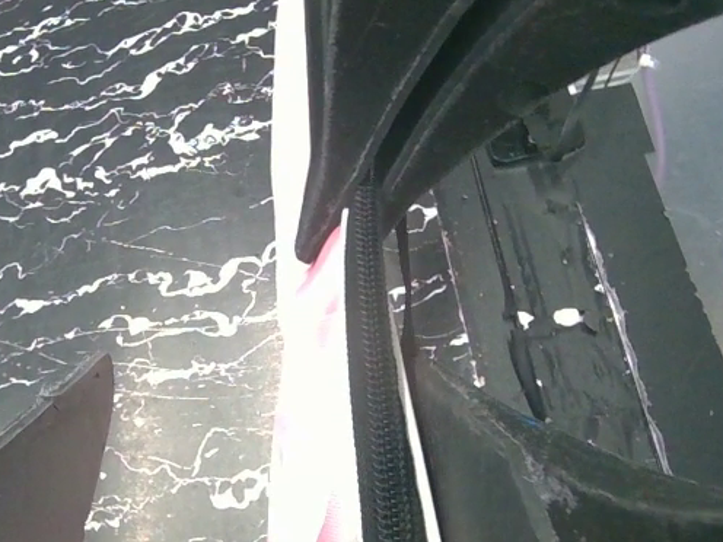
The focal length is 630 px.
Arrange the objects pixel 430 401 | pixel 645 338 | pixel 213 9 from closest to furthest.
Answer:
pixel 430 401, pixel 645 338, pixel 213 9

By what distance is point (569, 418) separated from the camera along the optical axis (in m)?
0.449

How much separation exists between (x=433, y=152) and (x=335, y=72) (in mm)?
28

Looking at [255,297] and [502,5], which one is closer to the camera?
[502,5]

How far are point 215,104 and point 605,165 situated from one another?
13.09 inches

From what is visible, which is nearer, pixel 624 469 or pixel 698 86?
pixel 624 469

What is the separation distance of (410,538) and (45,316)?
0.489 metres

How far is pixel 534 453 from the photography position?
0.092m

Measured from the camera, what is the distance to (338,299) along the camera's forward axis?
14.9 centimetres

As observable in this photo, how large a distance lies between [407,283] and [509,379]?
99 mm

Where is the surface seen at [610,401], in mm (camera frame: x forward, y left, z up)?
(449, -164, -88)

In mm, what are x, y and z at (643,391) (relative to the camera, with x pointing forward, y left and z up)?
(447, -184, -80)

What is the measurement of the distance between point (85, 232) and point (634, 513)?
0.553 metres

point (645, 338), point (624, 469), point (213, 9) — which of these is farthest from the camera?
point (213, 9)

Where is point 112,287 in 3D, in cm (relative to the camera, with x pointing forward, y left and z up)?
(51.8, 21.3, -1.4)

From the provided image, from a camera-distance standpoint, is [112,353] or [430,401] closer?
[430,401]

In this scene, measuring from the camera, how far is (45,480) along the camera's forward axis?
99 millimetres

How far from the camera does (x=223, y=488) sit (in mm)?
447

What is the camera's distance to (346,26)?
0.113 meters

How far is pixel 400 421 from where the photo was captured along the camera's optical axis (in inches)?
4.90

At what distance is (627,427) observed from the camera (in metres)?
0.442

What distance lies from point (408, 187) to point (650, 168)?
415mm

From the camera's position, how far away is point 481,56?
0.115 m
